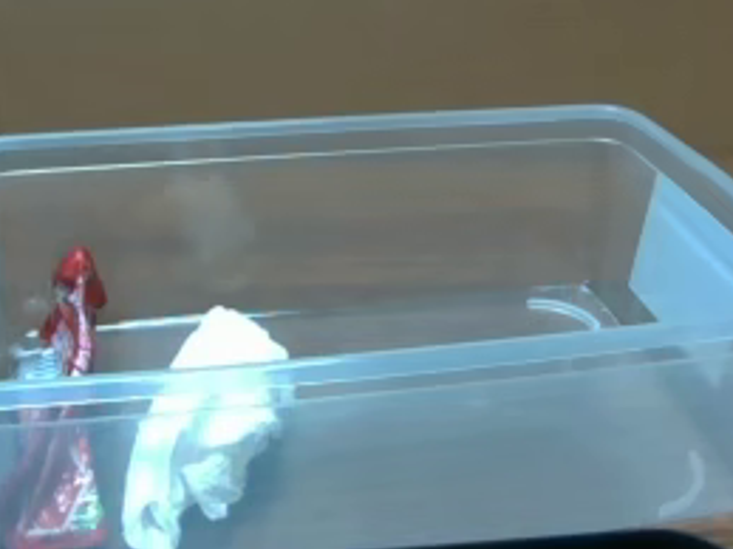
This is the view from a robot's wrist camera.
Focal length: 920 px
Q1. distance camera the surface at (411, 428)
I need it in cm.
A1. 29.8 cm

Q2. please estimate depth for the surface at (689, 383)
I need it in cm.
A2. 31.2 cm

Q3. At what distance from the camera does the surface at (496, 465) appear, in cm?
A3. 31.6 cm

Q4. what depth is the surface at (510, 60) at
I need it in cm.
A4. 62.2 cm

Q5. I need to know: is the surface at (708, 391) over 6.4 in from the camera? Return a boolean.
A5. true

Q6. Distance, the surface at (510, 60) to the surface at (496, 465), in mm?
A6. 375 mm

